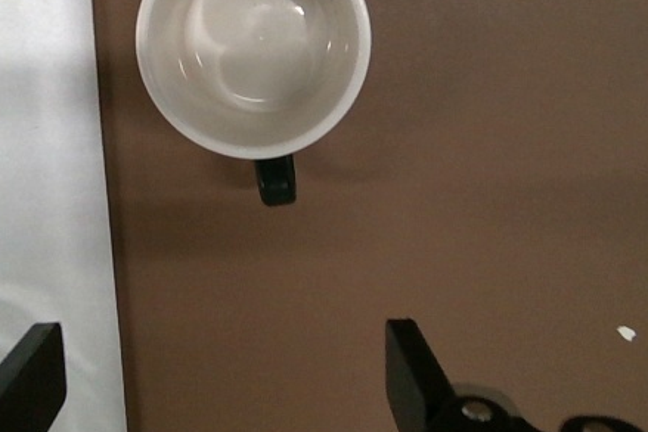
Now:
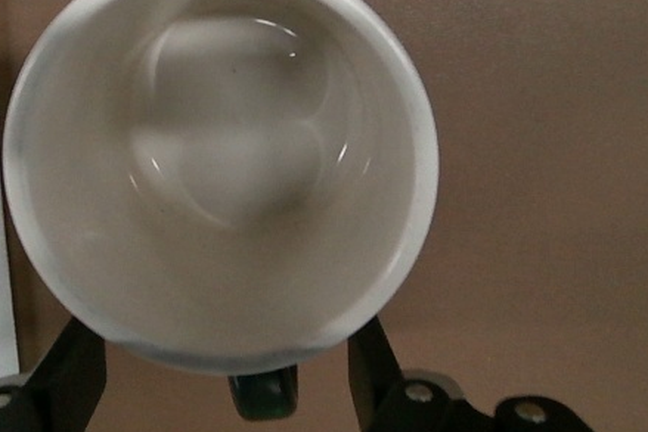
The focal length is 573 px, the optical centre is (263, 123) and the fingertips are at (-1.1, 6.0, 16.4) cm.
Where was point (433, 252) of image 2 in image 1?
[386, 135]
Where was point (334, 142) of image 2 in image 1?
[320, 52]
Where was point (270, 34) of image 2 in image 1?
out of view
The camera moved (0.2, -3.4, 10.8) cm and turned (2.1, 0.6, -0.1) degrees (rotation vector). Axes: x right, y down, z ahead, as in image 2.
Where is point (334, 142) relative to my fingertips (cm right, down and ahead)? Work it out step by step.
Same point in image 1: (320, 52)
Lens distortion: small
Corrected for the turn = (320, 52) rotated by (-2.1, -0.6, 0.1) degrees = (314, 73)
Disparity in y = 73 - 142 = -69 px
Pixels from centre = 73 - 123 = -50 px
Depth = (focal length * move down - pixels from centre * move ahead) / disparity = (573 * (-3.4) - (-50) * 10.8) / (-69) = (-1948.2 - (-540)) / (-69) = -1408.2 / (-69) = 20.4 cm
Right of the camera = (x - centre x) * depth / focal length = (334 - 263) * 20.4 / 573 = 2.5 cm
Down from the camera = (y - centre y) * depth / focal length = (142 - 123) * 20.4 / 573 = 0.7 cm
Offset = (right, down, depth) - fingertips = (2.5, 0.7, 20.4) - (-1.1, 6.0, 16.4) = (3.6, -5.3, 4.0) cm
Would the fingertips close on that exact spot? no
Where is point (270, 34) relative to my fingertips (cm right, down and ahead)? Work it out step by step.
Same point in image 1: out of view, so can't triangulate
Estimated depth ~ 20.3 cm
Right of the camera = (x - centre x) * depth / focal length = (270 - 263) * 20.3 / 573 = 0.2 cm
Down from the camera = (y - centre y) * depth / focal length = (34 - 123) * 20.3 / 573 = -3.2 cm
Offset = (right, down, depth) - fingertips = (0.2, -3.2, 20.3) - (-1.1, 6.0, 16.4) = (1.3, -9.2, 3.9) cm
Would the fingertips close on that exact spot? no
